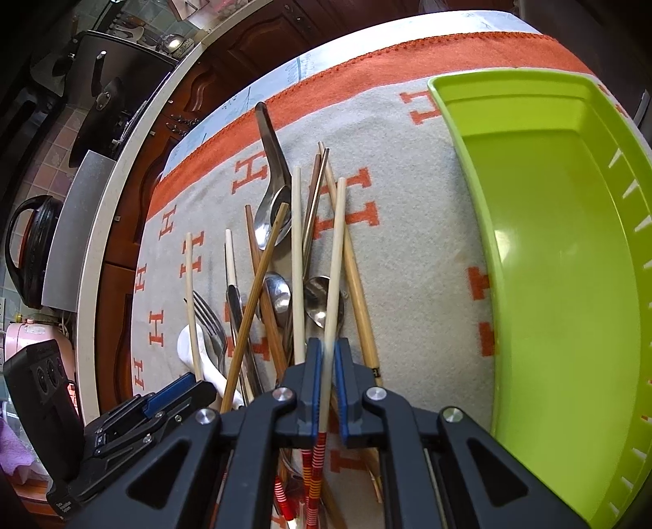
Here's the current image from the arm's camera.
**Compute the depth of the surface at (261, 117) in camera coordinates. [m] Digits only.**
0.163

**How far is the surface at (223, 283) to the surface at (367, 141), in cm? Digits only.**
16.0

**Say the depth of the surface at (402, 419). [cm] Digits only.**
6.4

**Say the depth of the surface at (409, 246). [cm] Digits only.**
12.9

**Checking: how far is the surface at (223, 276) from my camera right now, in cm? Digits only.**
20.1

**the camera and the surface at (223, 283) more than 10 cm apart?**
yes

